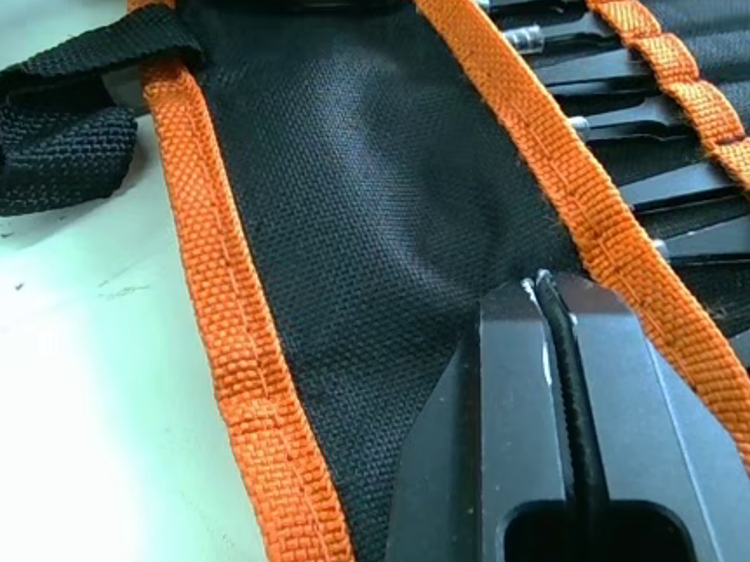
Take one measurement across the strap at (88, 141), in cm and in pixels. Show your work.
Actual size ≈ 2.6 cm
Endpoints: (47, 50), (112, 192)
Size in pixels = √((112 − 47)² + (192 − 50)²) = 156 px
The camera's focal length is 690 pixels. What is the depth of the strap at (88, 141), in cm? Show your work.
Depth = focal length × actual size / size in pixels = 690 × 2.6 / 156 = 11.5 cm
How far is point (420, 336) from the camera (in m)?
0.10
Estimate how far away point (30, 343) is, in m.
0.11
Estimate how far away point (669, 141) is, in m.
0.13
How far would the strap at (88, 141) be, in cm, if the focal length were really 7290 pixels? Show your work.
Depth = focal length × actual size / size in pixels = 7290 × 2.6 / 156 = 121.5 cm
